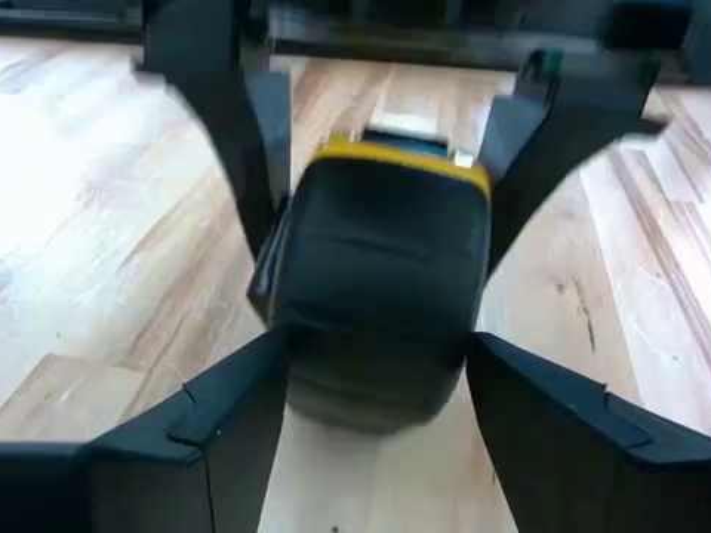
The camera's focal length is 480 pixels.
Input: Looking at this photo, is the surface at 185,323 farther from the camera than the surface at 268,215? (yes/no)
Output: yes
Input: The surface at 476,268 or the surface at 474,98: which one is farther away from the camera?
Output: the surface at 474,98
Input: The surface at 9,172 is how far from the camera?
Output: approximately 282 millimeters
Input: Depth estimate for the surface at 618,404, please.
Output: approximately 71 millimeters
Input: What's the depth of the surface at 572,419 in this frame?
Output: approximately 67 millimeters
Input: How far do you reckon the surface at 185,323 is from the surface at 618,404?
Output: approximately 168 millimeters
